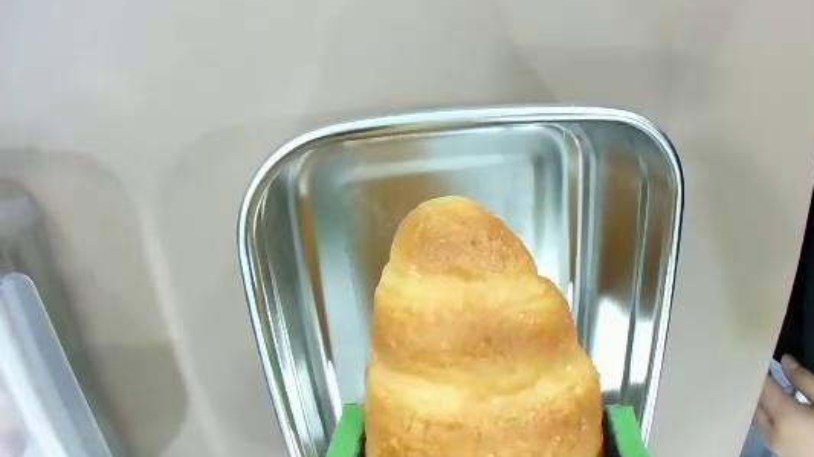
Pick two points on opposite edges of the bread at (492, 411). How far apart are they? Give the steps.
Real size ≈ 5.3 cm
Endpoints: (364, 411), (602, 411)
Size in the image = 602 − 364 = 238 px
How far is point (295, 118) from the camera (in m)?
0.17
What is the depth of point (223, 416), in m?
0.21
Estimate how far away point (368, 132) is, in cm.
13.7
